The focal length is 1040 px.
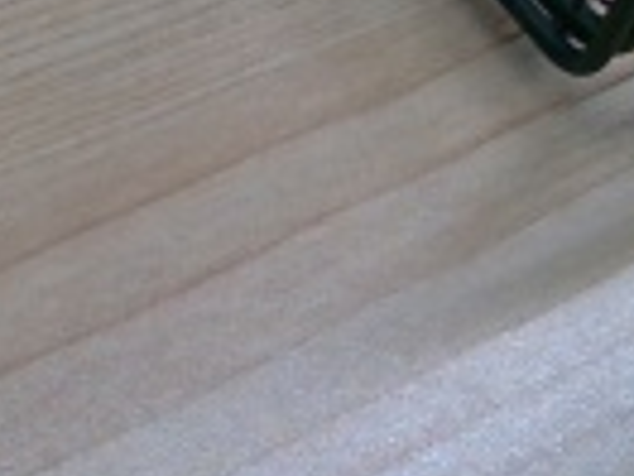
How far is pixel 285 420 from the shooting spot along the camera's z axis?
0.338 ft

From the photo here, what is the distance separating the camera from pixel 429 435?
0.343 ft

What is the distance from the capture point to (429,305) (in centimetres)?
11.2

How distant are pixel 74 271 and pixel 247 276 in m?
0.018

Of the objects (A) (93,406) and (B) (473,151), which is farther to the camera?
(B) (473,151)

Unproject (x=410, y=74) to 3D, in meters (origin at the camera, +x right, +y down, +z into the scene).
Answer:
(0.011, -0.019, 0.128)

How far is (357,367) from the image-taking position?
0.107 m

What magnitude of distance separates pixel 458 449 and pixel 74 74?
6.1 cm

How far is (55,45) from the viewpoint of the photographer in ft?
0.406

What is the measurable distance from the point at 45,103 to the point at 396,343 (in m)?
0.049

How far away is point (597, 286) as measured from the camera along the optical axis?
0.116m

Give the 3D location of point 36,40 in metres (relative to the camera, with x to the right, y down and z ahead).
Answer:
(-0.034, -0.024, 0.124)

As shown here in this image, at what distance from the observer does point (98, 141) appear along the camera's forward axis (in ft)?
0.386

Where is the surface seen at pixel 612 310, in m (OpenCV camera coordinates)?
(0.031, 0.008, 0.114)

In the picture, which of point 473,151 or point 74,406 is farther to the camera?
point 473,151

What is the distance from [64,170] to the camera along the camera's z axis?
4.53 inches

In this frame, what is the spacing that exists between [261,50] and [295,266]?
30mm

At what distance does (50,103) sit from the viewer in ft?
0.392
